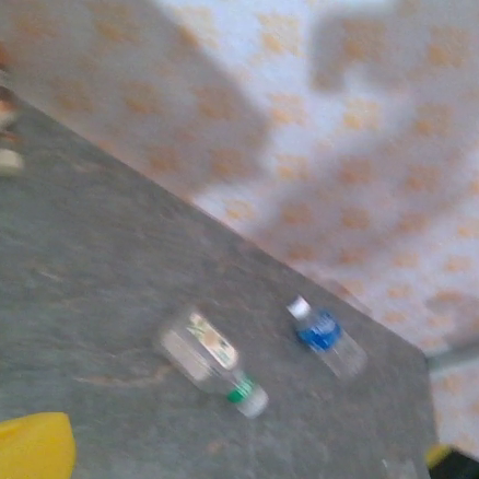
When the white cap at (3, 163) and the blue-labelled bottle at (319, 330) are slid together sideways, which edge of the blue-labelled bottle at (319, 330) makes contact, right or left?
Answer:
left
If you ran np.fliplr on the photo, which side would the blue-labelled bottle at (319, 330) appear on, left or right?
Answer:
left
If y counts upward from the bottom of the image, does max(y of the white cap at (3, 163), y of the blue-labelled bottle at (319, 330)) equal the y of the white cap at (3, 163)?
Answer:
yes
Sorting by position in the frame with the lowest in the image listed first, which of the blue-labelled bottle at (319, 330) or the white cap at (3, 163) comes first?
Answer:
the blue-labelled bottle
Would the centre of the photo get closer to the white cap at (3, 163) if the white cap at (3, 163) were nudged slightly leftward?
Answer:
no
